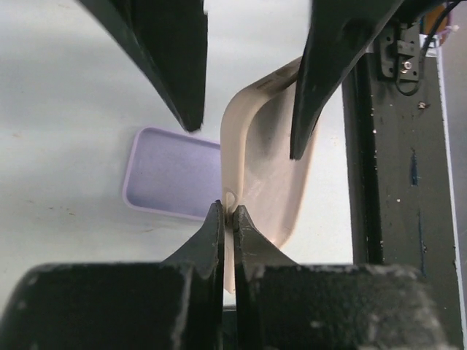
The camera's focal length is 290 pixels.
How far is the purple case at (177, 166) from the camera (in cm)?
26.8
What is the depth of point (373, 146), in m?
0.34
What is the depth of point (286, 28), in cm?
31.5
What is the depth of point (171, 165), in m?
0.26
